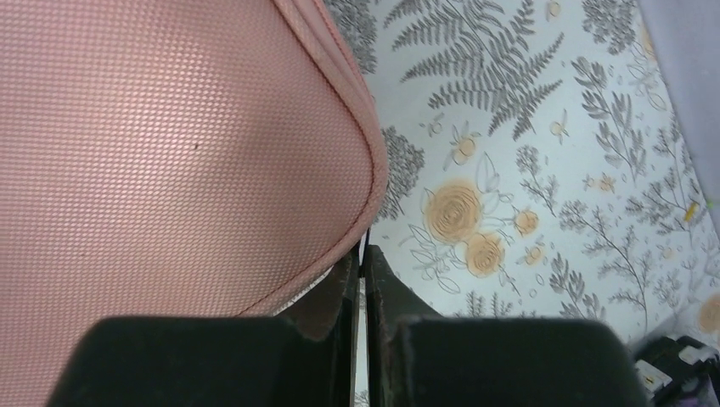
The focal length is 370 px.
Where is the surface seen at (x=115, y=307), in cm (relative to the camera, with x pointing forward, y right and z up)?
(11.9, -8.1, -3.3)

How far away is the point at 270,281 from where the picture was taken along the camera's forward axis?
4.74 inches

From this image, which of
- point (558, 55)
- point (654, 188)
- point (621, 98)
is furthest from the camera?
point (654, 188)

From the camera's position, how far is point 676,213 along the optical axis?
29.1cm

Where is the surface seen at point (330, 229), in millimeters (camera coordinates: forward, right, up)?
(119, -11, -7)

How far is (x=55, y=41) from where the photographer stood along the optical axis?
0.326ft

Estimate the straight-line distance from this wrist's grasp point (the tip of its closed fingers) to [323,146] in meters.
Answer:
0.054

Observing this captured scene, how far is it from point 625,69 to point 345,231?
24.6cm

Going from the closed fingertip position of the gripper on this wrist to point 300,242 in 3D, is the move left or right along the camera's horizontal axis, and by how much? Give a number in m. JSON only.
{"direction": "left", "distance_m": 0.019}

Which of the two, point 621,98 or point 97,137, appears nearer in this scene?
point 97,137

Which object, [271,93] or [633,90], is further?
[633,90]

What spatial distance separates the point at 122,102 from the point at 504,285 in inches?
9.79

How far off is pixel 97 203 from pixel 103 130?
0.022m

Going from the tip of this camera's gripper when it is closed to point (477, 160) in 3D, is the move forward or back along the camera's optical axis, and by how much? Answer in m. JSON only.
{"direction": "forward", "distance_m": 0.086}

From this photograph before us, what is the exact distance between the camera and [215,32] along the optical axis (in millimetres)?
100

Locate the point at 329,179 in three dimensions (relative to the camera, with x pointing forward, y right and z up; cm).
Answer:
(11.5, -1.0, 0.9)

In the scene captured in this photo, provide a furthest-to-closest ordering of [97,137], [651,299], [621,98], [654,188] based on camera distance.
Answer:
[651,299], [654,188], [621,98], [97,137]

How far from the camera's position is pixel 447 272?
0.814 feet

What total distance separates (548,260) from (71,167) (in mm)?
279

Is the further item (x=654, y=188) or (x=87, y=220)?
(x=654, y=188)

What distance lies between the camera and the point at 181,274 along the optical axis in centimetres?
11.7

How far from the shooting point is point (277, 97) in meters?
0.106

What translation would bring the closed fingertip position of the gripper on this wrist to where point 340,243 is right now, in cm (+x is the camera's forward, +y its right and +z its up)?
(-3.0, -0.7, 0.7)

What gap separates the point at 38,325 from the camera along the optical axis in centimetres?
11.6

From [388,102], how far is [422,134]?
0.094 feet

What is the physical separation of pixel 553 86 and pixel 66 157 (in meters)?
0.255

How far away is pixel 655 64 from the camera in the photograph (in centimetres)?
25.3
